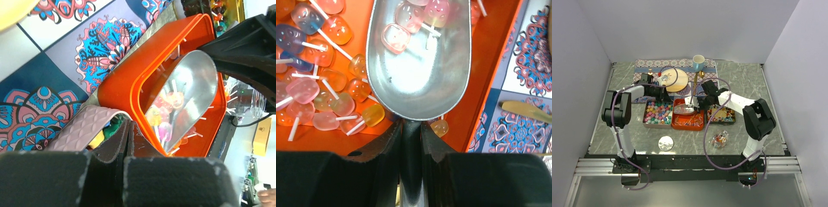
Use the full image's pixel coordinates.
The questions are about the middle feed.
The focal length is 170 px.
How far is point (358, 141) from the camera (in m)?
0.160
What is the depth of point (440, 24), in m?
0.128
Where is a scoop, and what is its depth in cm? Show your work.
Position in the image: (418, 73)
Endpoints: (377, 98), (461, 98)
Apparent size = 461 - 377 = 84 px
True size ≈ 6.1 cm
Depth = focal length · true size / apparent size = 170 · 6.1 / 84 = 12.3 cm
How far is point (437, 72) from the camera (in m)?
0.135
